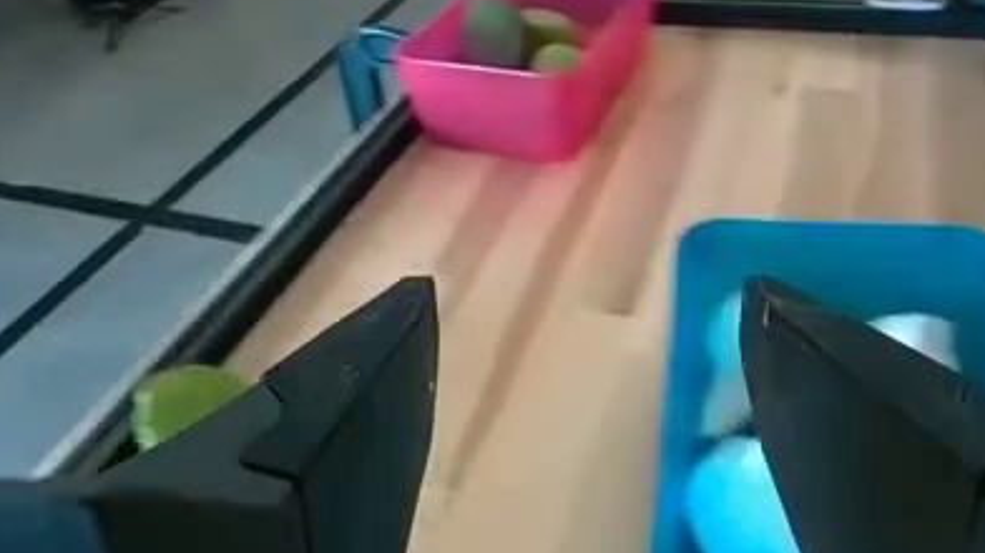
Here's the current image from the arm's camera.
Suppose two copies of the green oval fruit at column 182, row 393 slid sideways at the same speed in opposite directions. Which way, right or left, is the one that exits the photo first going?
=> left
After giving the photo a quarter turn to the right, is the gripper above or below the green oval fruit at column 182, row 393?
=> below
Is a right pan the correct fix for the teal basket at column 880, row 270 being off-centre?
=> yes
